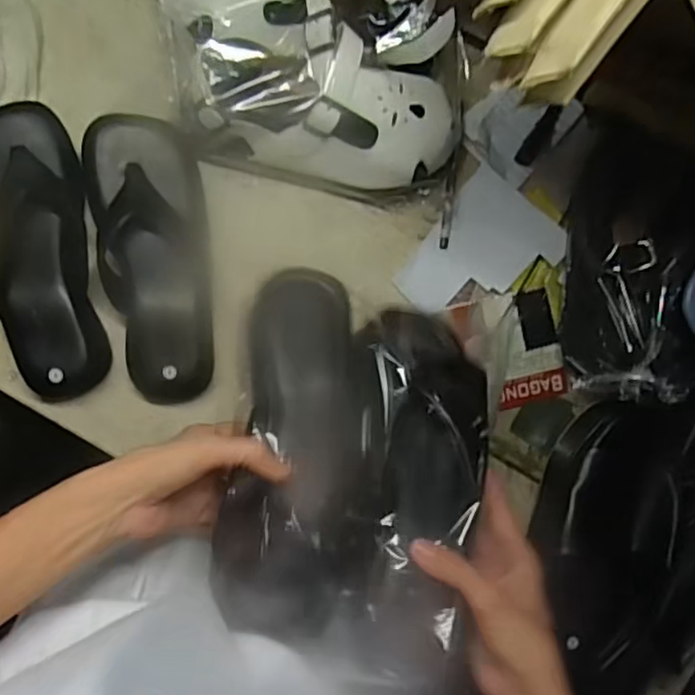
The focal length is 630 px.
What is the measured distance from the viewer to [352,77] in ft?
1.705

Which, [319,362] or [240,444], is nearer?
[240,444]

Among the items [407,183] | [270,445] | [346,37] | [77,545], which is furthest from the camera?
[407,183]

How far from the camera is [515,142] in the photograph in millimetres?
633

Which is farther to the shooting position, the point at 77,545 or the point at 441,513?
the point at 441,513

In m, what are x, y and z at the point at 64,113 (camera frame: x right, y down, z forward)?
(-0.249, -0.204, 0.557)

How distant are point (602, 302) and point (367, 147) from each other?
246mm

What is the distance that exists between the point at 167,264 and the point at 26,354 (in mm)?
139

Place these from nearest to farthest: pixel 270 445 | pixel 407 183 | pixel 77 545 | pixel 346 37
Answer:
1. pixel 77 545
2. pixel 270 445
3. pixel 346 37
4. pixel 407 183

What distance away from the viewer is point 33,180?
511 mm

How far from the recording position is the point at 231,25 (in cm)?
52.3

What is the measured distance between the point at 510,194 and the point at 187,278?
0.316 metres

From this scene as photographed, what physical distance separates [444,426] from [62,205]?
366 mm

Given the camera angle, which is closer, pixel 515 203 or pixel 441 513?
pixel 441 513

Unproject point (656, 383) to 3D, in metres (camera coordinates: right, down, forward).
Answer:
(0.268, 0.033, 0.563)

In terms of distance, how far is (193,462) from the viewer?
36.5 centimetres

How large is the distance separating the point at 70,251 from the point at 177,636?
1.181ft

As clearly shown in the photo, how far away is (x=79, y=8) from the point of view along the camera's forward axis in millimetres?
572

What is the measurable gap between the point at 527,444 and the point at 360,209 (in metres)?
0.280

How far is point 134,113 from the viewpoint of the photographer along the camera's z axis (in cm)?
56.0

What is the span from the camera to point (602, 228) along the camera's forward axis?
59.7 centimetres

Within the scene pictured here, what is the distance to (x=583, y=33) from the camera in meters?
0.290

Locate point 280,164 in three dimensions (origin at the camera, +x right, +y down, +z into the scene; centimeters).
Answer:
(-5.9, -15.6, 55.7)
